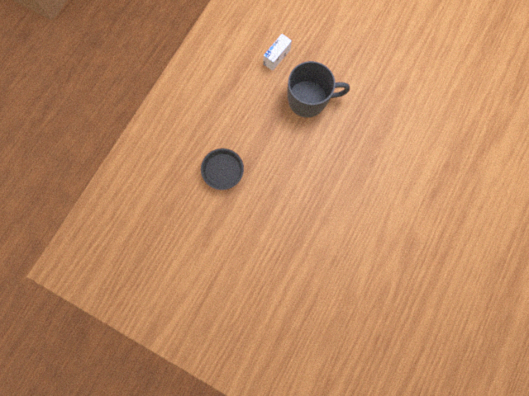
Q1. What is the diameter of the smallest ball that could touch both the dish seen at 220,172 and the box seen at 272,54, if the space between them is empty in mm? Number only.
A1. 185

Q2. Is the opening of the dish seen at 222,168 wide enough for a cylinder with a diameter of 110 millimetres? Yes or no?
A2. no

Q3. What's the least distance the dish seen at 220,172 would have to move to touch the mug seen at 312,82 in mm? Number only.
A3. 135

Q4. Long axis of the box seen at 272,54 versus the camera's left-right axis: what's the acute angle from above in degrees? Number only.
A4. 52

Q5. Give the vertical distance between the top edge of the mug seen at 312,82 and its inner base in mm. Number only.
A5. 62

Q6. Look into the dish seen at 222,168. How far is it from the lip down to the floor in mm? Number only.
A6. 12

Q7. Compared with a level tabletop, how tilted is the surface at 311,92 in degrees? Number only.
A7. 0

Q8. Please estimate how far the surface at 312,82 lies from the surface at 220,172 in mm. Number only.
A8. 250

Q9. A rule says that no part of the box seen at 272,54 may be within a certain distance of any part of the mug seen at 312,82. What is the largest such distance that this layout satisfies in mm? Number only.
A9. 49

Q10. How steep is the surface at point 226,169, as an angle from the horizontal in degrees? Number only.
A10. 0

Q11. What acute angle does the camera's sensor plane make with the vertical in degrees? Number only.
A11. 78

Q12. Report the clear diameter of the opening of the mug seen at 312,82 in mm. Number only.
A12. 79

